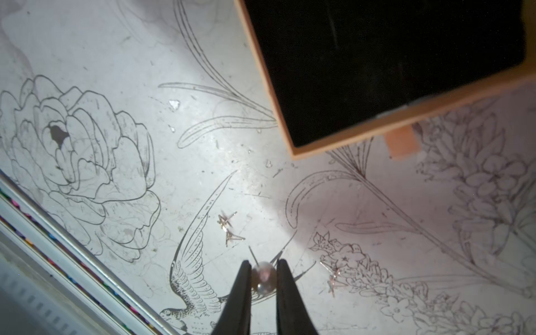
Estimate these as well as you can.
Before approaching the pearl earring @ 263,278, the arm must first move 0 mm left and 2 mm down.
